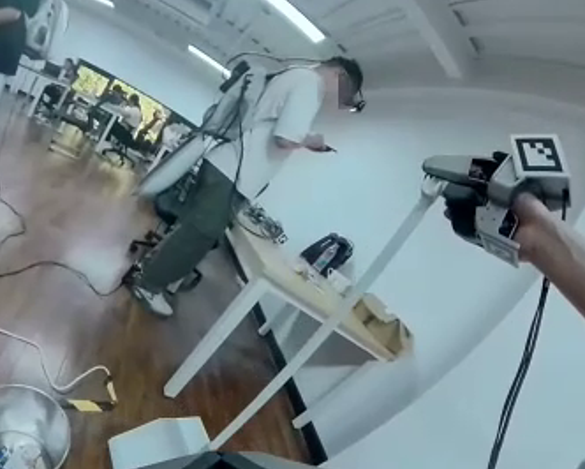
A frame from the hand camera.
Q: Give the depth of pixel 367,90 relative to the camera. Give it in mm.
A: 3147
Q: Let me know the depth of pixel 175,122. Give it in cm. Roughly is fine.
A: 461
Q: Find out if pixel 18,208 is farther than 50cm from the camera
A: Yes.
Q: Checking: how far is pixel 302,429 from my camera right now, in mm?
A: 1391
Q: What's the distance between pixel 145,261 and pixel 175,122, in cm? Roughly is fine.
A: 410
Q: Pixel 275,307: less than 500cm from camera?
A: Yes.
